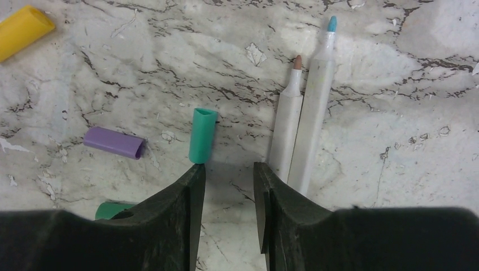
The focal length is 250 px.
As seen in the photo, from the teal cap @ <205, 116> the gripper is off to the right.
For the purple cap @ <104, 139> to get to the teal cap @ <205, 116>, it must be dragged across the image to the right.
